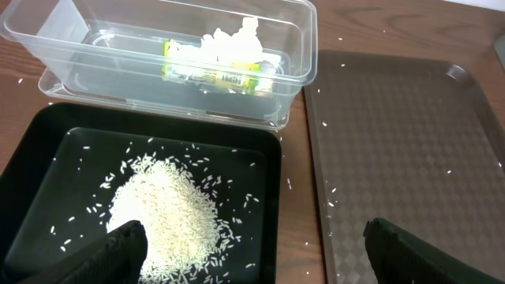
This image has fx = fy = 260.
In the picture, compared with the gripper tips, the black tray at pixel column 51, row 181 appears higher.
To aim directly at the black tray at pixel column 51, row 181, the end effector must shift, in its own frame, down.
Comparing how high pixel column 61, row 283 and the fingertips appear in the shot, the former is lower.
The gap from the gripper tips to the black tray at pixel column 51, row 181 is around 29.5 cm.
